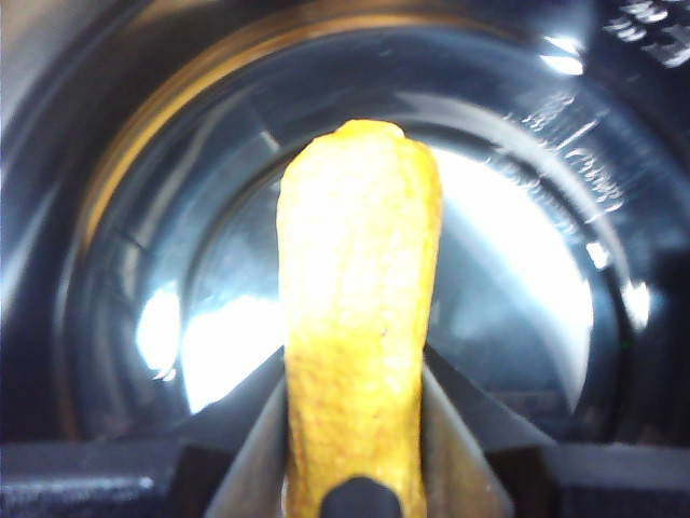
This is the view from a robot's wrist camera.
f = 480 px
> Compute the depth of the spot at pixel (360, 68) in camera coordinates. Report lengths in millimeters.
141 mm
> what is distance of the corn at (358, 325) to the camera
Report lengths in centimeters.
9.9 cm
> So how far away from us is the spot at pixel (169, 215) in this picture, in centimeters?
15.1 cm
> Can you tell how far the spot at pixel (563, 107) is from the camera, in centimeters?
14.2 cm
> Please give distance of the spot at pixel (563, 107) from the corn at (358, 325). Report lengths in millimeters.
93 mm
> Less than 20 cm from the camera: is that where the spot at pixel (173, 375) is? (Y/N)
Y
